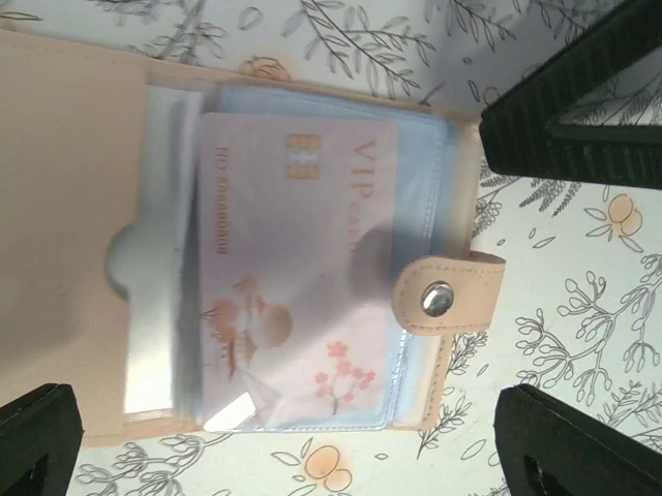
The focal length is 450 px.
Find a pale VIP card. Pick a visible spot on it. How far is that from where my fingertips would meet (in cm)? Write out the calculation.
Where the fingertips would meet: at (288, 408), depth ≈ 9.5 cm
Pale VIP card: at (295, 171), depth ≈ 11.8 cm
Ahead = object depth - fingertip depth = 11.8 - 9.5 = 2.3 cm
Right of the fingertips ≈ 0.2 cm
Down from the fingertips ≈ -5.4 cm
Straight-line distance = √(ahead² + right² + down²) = √(2.3² + 0.2² + (-5.4)²) = 5.9 cm
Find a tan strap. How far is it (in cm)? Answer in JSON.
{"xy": [471, 276], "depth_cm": 12.3}
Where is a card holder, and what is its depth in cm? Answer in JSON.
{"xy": [2, 136], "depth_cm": 11.2}
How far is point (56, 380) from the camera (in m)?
0.125
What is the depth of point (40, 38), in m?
0.110
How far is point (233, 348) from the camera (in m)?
0.123
